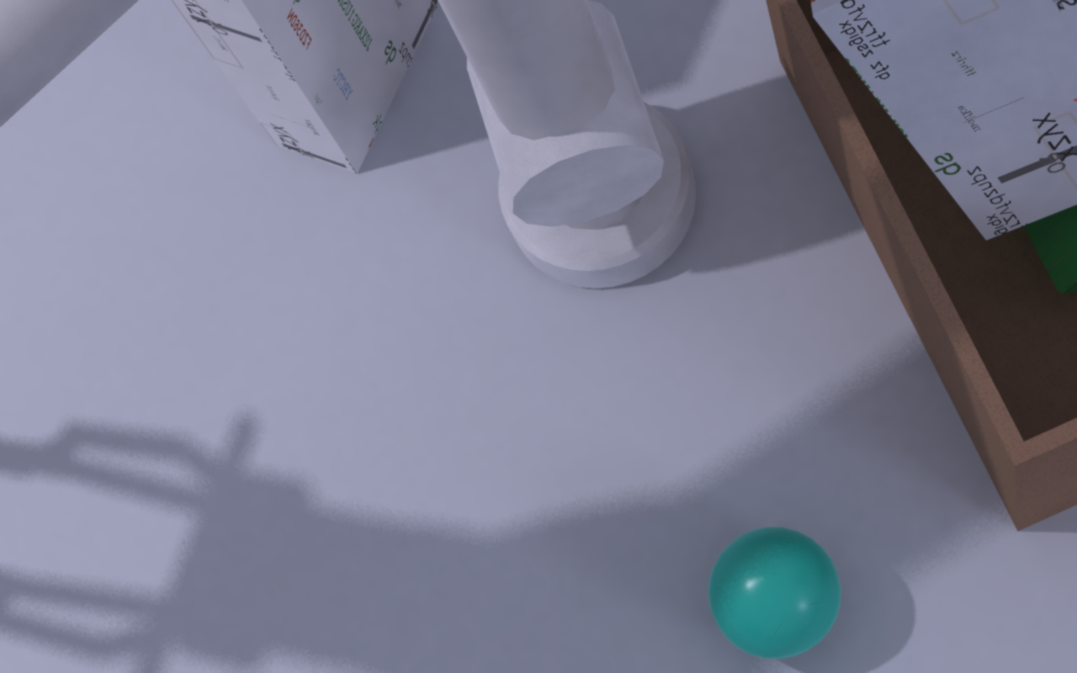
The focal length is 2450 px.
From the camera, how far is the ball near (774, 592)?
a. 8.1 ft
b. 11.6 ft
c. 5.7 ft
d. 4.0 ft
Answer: d
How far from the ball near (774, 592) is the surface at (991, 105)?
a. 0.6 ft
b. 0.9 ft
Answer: b
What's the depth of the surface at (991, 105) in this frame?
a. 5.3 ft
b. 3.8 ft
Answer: b
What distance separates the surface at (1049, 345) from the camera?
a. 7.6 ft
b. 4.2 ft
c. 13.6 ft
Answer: b
